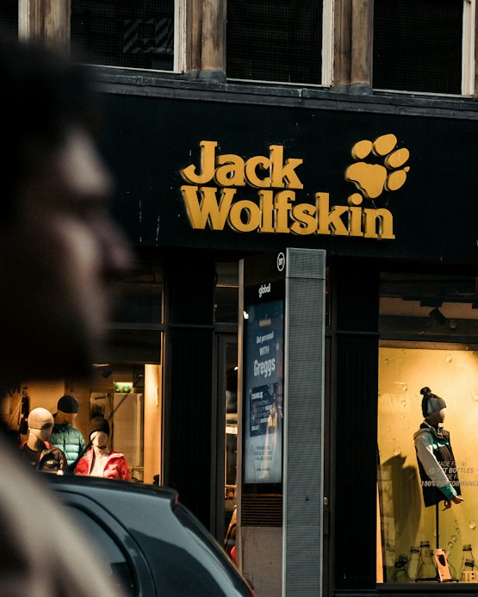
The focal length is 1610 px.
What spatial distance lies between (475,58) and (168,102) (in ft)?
10.7

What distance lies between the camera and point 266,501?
41.3 feet

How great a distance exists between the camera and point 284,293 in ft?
40.1

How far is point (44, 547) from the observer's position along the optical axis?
3.99ft

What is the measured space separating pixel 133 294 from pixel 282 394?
318 centimetres

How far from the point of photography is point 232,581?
20.8 ft

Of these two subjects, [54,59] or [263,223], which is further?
[263,223]

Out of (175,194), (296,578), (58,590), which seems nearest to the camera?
(58,590)

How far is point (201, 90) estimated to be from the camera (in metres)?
15.1

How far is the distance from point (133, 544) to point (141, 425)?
351 inches

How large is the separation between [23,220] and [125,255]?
175 mm

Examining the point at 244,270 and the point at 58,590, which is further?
the point at 244,270

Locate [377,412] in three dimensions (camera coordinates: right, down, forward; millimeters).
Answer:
(1344, 1101, 15608)

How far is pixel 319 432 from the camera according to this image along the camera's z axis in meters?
12.5

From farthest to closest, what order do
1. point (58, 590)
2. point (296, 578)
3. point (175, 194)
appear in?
point (175, 194) > point (296, 578) > point (58, 590)

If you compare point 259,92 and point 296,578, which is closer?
point 296,578

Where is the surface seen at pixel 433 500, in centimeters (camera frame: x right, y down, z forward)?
(192, 199, 1580)

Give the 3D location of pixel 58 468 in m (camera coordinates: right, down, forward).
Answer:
(-1.56, 1.47, 13.97)

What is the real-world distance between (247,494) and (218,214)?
3197 millimetres

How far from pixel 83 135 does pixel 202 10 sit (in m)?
14.2

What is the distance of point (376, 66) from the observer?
1602cm

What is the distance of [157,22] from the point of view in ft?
50.9

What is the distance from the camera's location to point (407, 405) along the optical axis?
1579cm
